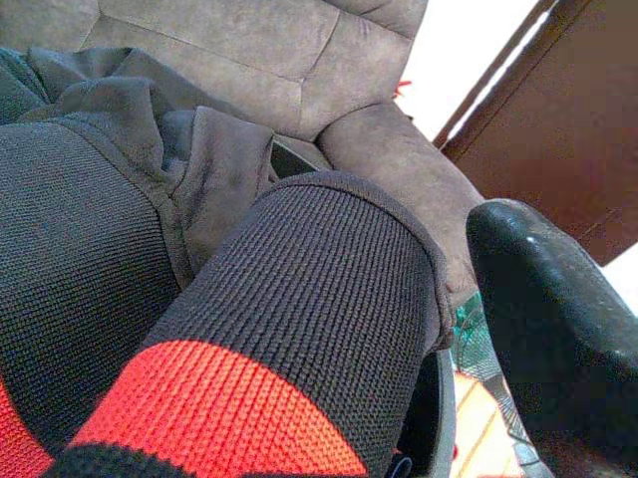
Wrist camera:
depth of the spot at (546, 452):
0.071 metres
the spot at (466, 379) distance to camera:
0.709 metres
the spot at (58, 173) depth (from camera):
0.113 metres
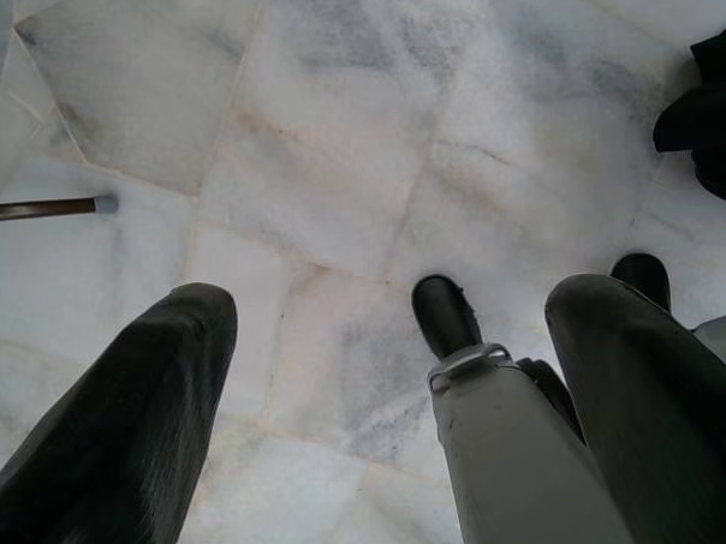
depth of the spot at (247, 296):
0.662 metres
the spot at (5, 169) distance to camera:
0.671 metres
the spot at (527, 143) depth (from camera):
0.617 metres
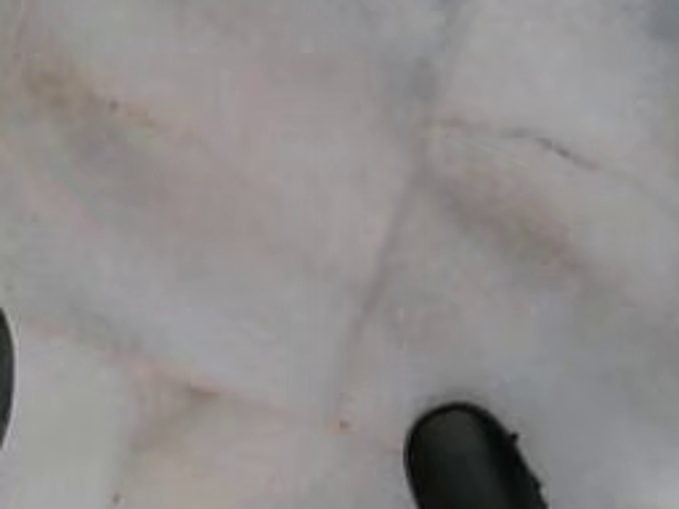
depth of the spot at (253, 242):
0.658 metres
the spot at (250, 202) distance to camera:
0.659 metres
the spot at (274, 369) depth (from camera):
0.656 metres
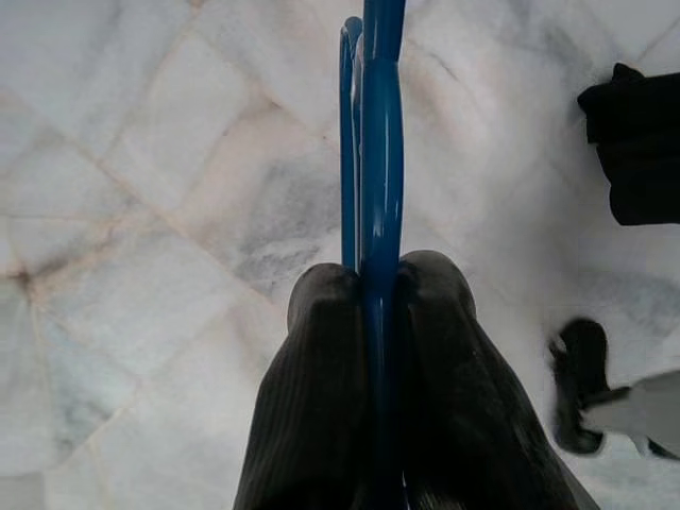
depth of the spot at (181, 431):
0.672 metres
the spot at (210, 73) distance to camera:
0.663 metres
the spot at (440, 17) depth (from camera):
0.651 metres
